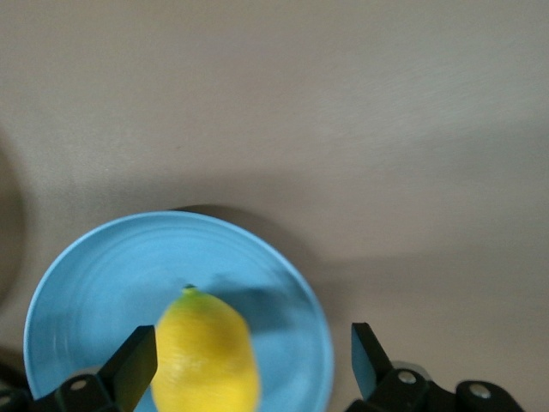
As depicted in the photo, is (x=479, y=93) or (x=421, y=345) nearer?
(x=479, y=93)

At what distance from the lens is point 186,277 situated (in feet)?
0.723

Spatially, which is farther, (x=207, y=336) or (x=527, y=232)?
(x=527, y=232)

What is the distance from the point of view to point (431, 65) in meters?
0.204

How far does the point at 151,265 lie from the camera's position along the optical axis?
0.717 ft

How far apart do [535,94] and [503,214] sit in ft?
0.250

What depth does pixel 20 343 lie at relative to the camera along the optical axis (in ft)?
0.788

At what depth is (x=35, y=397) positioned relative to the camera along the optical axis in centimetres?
21.6

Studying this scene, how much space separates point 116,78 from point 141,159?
5.3cm

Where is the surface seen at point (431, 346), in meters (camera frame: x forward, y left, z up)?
(0.231, -0.108, -0.097)

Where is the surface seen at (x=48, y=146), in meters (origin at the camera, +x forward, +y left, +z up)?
(0.218, 0.151, 0.040)

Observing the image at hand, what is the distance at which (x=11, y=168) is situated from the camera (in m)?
0.221

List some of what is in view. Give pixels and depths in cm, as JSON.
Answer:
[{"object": "yellow lemon", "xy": [205, 354], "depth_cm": 17.8}]

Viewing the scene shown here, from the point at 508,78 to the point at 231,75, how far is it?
0.564 feet

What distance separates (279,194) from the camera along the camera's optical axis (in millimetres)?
219

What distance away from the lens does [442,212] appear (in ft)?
0.711

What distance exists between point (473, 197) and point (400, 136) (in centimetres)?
6.4

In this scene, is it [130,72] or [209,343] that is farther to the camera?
[130,72]
